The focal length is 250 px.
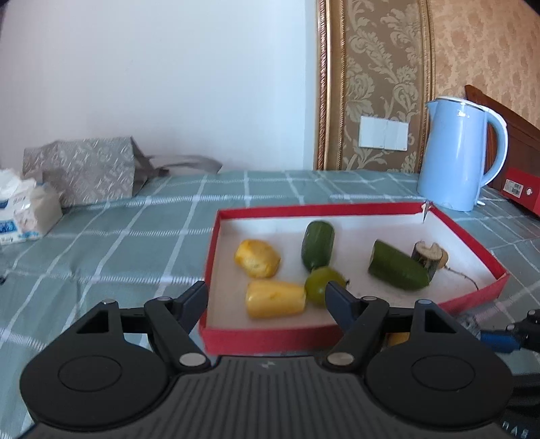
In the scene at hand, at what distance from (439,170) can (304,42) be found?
52.0 centimetres

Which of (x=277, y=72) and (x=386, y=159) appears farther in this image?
(x=386, y=159)

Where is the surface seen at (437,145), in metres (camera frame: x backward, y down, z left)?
(-0.421, -0.166, -0.357)

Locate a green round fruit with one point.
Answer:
(322, 285)

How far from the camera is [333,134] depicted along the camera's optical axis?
0.636 meters

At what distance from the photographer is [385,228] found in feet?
1.096

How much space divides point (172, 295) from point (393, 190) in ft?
1.564

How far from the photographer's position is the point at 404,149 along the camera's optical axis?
68.3 cm

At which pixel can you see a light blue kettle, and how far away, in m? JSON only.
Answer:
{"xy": [457, 155], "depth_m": 0.394}

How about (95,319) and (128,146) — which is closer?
(95,319)

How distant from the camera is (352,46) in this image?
535 mm

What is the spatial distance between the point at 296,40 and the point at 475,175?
1.960ft

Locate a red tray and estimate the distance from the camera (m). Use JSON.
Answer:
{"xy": [270, 336], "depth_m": 0.154}

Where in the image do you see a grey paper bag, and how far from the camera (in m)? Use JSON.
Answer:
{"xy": [84, 172], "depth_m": 0.389}

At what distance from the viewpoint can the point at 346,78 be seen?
1.889 feet

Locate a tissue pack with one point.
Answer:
(24, 209)

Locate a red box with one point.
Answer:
(519, 192)

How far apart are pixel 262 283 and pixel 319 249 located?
7.6 centimetres

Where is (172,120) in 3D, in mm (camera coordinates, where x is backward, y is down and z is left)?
(-655, -304, 276)

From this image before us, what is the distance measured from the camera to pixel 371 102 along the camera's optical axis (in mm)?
612

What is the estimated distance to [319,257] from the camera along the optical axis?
0.776 feet

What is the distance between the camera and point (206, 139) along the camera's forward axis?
0.696 meters

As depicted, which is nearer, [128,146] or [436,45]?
[128,146]
